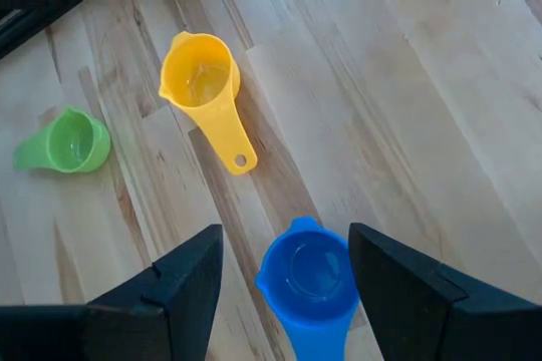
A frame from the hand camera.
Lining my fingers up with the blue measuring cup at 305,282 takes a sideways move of 3 cm to the right.
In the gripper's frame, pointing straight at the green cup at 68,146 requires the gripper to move down.
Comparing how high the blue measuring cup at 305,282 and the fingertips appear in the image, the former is lower.
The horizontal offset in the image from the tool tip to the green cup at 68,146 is 23 cm to the left.
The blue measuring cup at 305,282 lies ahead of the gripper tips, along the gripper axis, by 14 cm.
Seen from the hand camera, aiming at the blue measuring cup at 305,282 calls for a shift down.
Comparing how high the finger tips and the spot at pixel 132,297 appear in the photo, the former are higher.
